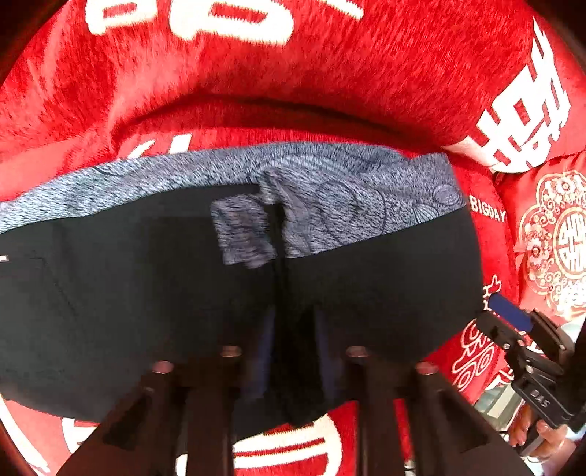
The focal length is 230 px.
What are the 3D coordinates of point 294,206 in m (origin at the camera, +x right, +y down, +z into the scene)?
(0.000, -0.028, 0.145)

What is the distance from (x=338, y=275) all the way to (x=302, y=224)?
42 mm

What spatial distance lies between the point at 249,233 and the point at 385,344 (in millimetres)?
127

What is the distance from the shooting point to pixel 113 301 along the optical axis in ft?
0.378

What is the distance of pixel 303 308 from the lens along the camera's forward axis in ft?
0.460

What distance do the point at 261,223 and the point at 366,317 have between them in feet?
0.321

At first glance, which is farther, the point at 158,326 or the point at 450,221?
the point at 450,221

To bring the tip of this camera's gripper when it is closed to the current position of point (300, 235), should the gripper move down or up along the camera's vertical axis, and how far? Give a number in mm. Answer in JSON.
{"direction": "up", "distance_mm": 43}

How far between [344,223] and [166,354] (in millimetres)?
152

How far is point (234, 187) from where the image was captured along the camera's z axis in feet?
0.474

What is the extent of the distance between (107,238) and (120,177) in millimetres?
47

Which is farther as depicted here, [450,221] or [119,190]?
[450,221]

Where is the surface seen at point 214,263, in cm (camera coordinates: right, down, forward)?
(-5.0, 1.0, 13.5)

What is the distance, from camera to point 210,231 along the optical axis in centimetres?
13.7

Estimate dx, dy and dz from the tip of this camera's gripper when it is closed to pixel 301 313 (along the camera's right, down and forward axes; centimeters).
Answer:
(0.5, 0.6, 0.9)

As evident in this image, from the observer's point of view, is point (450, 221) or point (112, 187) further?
point (450, 221)

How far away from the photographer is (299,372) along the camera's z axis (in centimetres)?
13.1

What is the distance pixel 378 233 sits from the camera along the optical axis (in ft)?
0.523

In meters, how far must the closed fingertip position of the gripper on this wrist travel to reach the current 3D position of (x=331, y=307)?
0.029

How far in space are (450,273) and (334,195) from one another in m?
0.135

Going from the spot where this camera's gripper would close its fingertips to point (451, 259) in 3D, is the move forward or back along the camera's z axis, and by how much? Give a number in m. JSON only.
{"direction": "forward", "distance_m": 0.046}

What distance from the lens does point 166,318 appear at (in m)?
0.123

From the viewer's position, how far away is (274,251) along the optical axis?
0.475 ft

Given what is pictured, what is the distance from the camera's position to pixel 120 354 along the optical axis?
0.110 m

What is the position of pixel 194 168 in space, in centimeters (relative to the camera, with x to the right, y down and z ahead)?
(-7.0, -5.6, 13.9)
